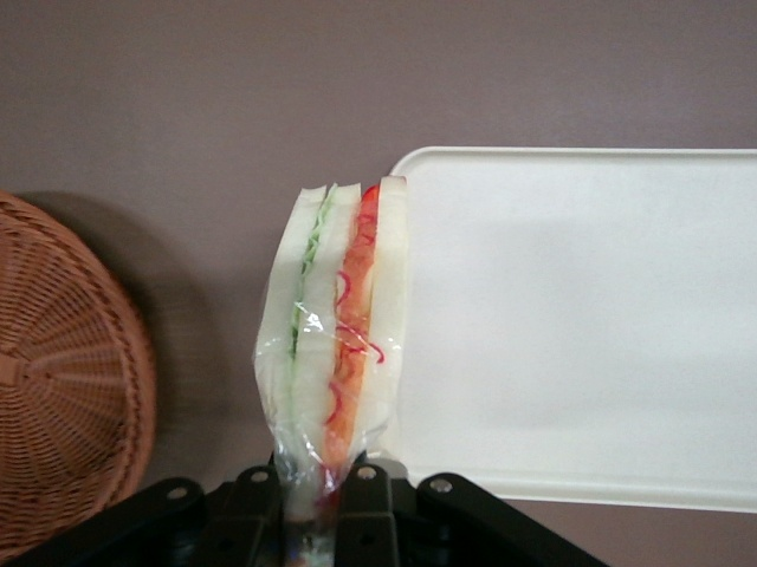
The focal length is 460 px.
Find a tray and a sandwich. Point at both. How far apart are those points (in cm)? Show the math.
Tray: pixel (580, 320), depth ≈ 34.1 cm
Sandwich: pixel (337, 320), depth ≈ 13.9 cm
Gap in the image plane ≈ 16.2 cm
Depth gap = 34.1 − 13.9 = 20.2 cm
Distance = √(gap in the image plane² + depth gap²) = √(16.2² + 20.2²) = 25.9 cm
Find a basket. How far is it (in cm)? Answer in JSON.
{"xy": [65, 378], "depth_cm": 37.3}
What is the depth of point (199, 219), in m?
0.357
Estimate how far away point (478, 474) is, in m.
0.367
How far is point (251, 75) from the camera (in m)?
0.336
